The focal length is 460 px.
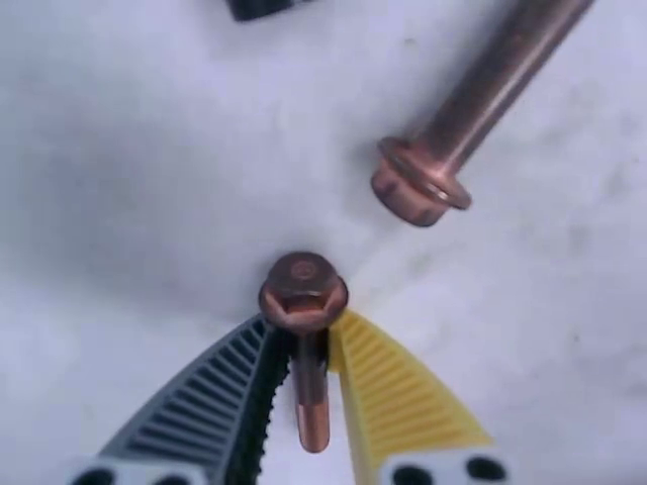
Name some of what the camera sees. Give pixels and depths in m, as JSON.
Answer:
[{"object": "held bolt", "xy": [302, 299], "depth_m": 0.100}]

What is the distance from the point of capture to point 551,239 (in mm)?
106

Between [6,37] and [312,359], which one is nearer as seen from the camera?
[6,37]

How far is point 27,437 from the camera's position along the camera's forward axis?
5.82 inches

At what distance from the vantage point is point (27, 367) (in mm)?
131

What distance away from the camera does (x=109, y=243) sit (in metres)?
0.109

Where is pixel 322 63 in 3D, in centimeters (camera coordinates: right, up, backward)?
(0.0, 3.4, -8.7)

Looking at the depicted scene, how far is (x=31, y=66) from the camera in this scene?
8.8 centimetres

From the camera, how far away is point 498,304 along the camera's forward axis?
0.116m

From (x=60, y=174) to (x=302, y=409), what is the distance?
84mm

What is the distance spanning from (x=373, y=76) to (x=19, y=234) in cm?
8.9

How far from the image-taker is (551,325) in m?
0.120

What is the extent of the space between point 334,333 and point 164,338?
1.87 inches

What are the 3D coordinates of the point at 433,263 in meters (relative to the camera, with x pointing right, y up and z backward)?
(0.026, -0.004, -0.110)

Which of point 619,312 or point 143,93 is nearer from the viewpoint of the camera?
point 143,93

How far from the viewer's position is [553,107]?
0.090 metres

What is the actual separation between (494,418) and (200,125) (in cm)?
11.9
